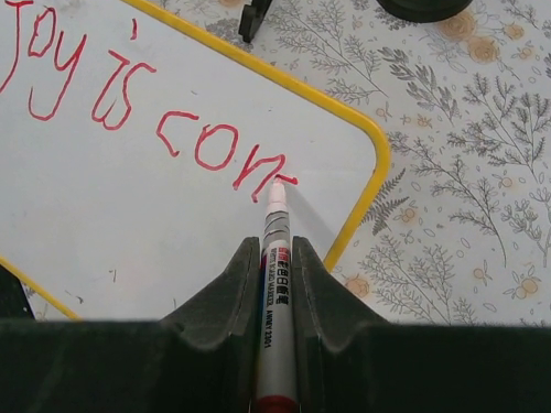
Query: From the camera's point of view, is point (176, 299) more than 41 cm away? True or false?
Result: False.
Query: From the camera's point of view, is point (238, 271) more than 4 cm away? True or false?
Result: True.
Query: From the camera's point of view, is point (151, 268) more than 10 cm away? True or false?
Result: True.
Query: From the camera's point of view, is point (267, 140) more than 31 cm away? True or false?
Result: False.
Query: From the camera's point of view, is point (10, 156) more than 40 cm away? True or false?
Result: False.
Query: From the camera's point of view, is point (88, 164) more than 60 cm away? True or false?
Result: False.
